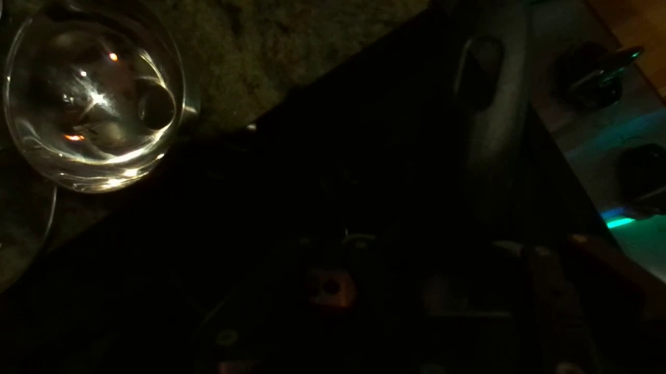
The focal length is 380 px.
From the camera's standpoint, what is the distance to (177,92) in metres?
0.250

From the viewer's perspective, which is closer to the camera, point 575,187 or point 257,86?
point 575,187

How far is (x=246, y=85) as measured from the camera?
0.890 feet

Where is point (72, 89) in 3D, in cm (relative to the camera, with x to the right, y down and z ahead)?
(-16.4, -6.2, 23.8)

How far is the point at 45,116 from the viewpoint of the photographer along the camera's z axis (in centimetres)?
23.0

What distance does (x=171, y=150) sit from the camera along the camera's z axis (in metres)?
0.245

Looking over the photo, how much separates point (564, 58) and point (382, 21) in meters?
0.119

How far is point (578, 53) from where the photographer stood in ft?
0.798

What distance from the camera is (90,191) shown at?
228mm

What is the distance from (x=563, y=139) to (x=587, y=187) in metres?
0.033

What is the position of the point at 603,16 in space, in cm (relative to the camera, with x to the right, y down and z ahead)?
(18.4, -11.8, 26.2)

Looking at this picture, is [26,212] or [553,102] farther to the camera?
[26,212]

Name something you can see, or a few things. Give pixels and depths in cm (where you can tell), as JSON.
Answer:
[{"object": "steel bowl", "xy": [93, 104], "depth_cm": 24.8}, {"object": "control knobs", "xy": [593, 77], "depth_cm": 23.1}, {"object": "pan handle", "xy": [492, 138]}]

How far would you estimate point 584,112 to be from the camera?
244 millimetres

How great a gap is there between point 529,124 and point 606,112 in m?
0.062

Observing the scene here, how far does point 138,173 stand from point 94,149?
1.30 inches

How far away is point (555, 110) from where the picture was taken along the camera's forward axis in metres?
0.242
